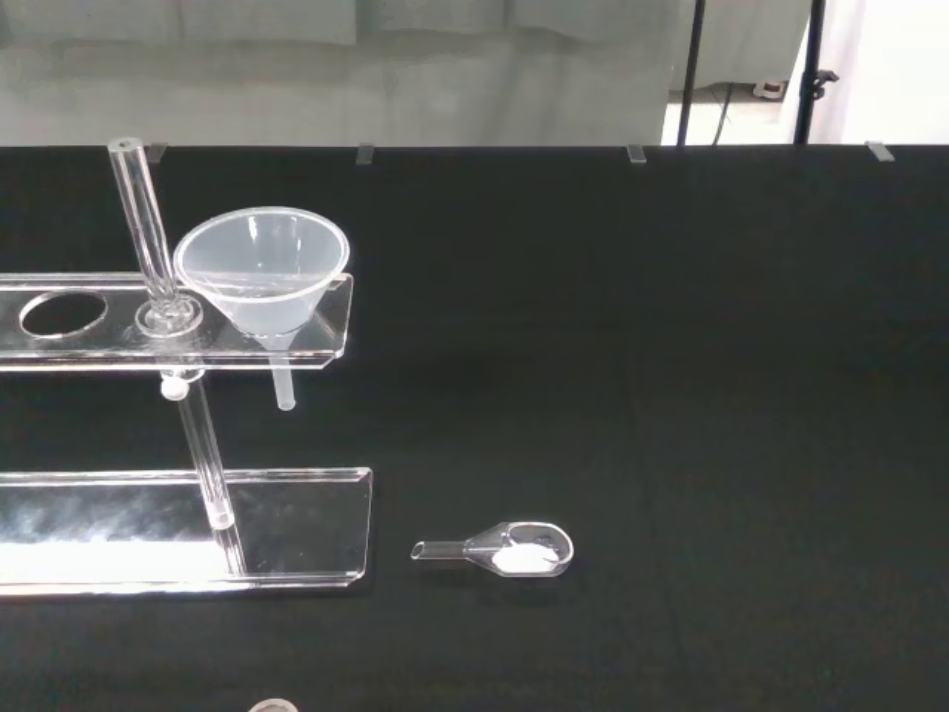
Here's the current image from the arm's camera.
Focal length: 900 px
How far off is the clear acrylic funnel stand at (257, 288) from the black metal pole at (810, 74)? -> 103.3 cm
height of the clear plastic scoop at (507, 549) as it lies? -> 1.8 cm
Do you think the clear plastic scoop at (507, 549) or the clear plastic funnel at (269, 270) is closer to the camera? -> the clear plastic funnel
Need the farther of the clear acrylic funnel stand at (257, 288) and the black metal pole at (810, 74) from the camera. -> the black metal pole
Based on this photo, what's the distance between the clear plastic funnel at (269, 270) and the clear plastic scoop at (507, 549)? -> 24.1 cm
